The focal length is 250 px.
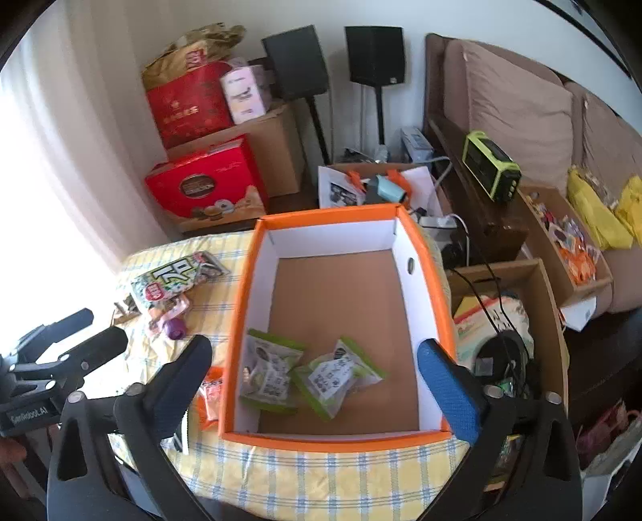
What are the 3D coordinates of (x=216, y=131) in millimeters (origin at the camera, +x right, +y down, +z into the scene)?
(-277, -380, 580)

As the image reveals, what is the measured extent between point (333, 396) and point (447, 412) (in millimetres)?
150

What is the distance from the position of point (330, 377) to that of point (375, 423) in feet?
0.217

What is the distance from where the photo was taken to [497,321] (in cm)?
36.6

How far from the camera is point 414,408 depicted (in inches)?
7.83

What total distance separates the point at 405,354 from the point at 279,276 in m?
0.186

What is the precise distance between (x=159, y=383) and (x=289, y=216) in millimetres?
245

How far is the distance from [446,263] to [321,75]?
0.600 m

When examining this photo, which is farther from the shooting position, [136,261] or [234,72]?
[234,72]

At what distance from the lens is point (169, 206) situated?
645mm

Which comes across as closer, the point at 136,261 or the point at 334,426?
the point at 334,426

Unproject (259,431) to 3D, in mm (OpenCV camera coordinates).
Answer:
(-56, 168, 206)

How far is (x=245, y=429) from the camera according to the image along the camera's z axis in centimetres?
18.0

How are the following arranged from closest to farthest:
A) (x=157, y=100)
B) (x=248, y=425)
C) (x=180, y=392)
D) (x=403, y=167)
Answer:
(x=180, y=392) → (x=248, y=425) → (x=157, y=100) → (x=403, y=167)

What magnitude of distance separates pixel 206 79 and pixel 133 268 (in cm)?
50.0

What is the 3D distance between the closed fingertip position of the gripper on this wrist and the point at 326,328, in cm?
14.7

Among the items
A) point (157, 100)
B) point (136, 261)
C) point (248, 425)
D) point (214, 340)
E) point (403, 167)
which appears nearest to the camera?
point (248, 425)

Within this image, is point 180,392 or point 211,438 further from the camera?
point 211,438

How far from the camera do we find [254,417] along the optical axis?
8.00 inches

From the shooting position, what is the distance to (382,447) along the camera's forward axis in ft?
0.425

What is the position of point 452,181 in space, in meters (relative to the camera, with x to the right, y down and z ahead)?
(0.373, -0.230, 0.570)

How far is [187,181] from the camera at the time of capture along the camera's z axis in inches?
22.98

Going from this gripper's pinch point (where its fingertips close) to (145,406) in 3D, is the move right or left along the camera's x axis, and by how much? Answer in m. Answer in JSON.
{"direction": "left", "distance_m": 0.054}

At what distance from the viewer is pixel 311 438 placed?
166 mm

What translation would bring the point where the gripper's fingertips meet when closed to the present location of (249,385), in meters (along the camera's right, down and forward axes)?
(-0.059, 0.069, 0.066)

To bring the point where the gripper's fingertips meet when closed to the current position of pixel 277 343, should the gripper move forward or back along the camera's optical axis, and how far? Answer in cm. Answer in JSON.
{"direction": "forward", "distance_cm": 11.1}

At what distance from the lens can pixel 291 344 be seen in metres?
0.248
